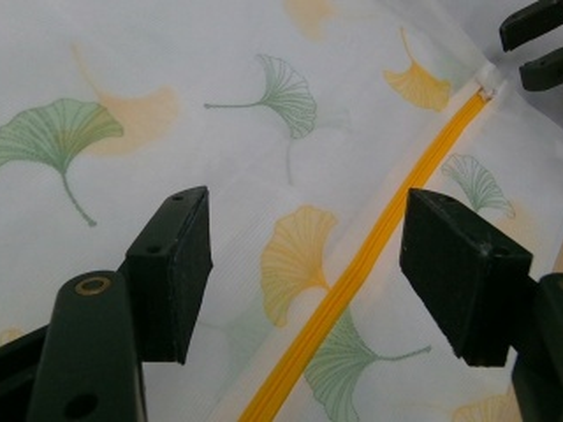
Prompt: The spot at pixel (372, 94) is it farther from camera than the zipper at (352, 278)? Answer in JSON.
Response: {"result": true}

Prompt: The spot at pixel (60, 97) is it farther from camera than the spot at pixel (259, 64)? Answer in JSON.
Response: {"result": false}

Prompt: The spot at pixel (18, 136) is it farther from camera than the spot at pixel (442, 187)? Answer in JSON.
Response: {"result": false}

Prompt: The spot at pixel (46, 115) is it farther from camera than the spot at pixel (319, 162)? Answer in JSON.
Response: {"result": false}

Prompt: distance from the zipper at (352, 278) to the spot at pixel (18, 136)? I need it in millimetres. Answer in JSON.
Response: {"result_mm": 161}

